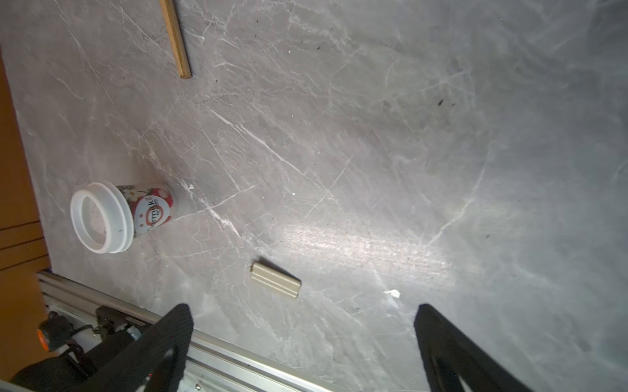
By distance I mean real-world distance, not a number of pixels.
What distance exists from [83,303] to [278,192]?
1.630ft

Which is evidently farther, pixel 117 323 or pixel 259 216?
pixel 117 323

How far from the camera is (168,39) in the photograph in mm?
243

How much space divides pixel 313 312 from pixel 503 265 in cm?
17.5

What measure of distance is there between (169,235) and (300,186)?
8.16 inches

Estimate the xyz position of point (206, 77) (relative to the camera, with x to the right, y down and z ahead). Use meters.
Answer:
(-0.105, -0.112, 0.234)

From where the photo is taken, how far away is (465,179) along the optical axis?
169 mm

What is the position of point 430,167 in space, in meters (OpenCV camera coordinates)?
(0.099, -0.017, 0.175)

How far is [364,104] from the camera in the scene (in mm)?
184

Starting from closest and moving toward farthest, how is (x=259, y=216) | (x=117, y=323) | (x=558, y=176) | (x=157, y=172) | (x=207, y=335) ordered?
(x=558, y=176) → (x=259, y=216) → (x=157, y=172) → (x=207, y=335) → (x=117, y=323)

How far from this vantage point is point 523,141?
153mm

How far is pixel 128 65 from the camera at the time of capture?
271mm

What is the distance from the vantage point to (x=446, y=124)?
6.56 inches

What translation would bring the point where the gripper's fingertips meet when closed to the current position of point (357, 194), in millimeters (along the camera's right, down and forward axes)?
(47, -47, 106)

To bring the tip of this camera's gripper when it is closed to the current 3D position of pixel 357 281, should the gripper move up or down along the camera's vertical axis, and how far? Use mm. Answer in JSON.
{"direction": "down", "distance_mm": 33}

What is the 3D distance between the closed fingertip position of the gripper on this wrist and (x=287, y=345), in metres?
0.21

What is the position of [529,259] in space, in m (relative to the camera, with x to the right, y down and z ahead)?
(0.166, 0.048, 0.163)

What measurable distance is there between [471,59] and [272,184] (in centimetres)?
18.6

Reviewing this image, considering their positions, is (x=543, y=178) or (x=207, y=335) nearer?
(x=543, y=178)

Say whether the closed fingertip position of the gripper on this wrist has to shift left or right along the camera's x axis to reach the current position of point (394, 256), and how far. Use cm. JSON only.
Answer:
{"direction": "right", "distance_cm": 8.0}

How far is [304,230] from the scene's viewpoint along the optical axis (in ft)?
0.74

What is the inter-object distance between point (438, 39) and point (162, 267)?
40.0 centimetres

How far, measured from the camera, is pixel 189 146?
260 mm

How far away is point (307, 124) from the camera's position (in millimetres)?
205

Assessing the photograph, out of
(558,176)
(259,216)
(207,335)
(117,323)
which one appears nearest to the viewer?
(558,176)

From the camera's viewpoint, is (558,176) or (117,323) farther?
(117,323)

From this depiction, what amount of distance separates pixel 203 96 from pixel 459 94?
9.42 inches
